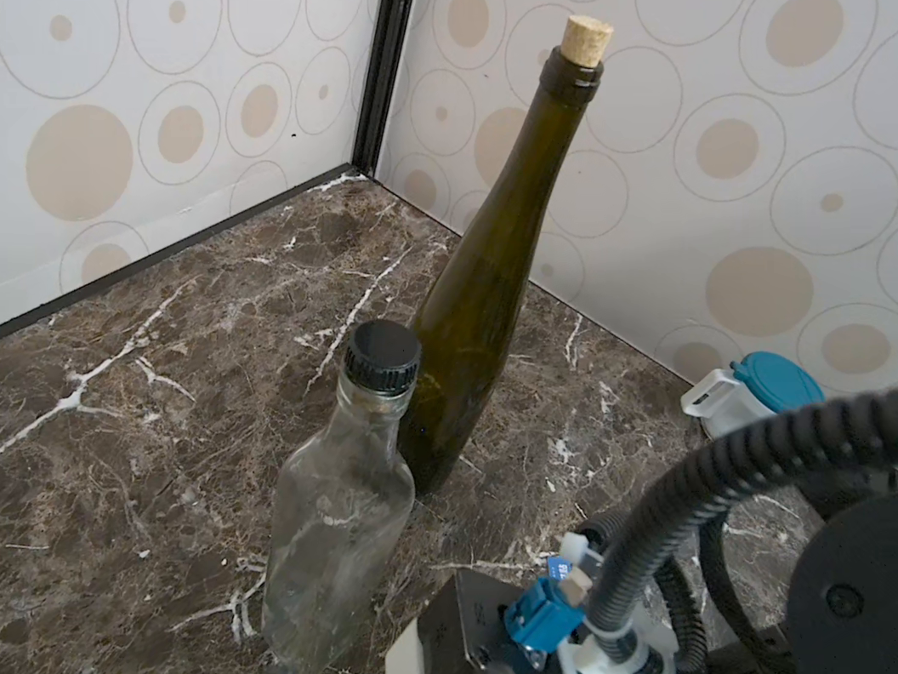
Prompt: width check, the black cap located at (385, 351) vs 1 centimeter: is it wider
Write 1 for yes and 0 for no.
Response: 1

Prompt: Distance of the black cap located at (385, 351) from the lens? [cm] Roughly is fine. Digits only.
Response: 21

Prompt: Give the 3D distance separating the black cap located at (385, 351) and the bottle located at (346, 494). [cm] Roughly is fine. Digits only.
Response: 7

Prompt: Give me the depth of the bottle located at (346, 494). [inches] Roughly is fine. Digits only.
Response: 10

